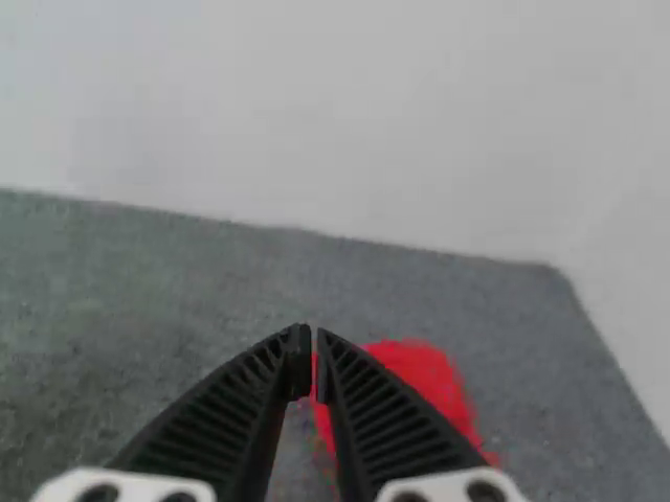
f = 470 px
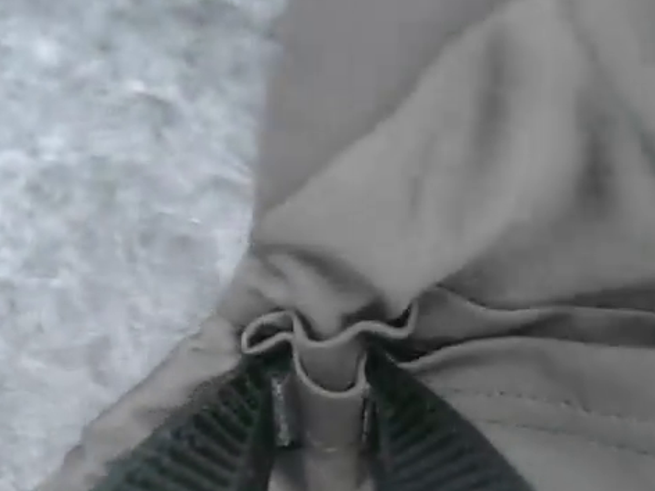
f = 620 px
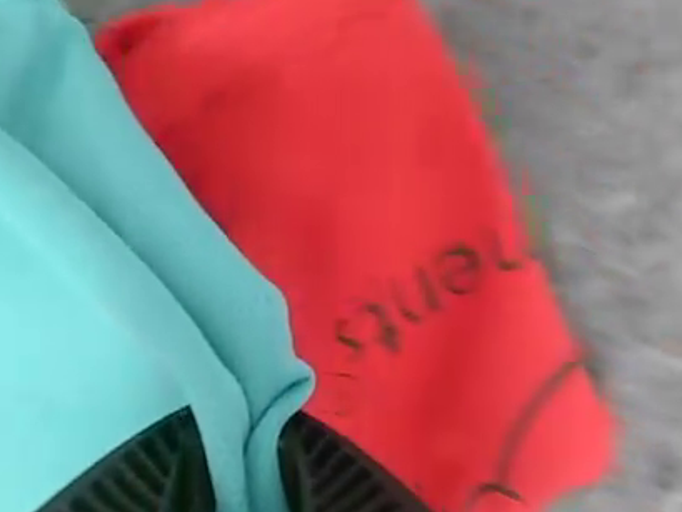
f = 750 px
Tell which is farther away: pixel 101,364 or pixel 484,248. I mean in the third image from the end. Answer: Pixel 484,248.
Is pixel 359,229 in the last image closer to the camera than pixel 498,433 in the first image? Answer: Yes.
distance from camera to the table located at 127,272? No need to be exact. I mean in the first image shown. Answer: Approximately 510 millimetres.
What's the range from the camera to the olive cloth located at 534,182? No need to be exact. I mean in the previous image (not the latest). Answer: Approximately 103 millimetres.
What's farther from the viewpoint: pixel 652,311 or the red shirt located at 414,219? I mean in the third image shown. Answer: Pixel 652,311.
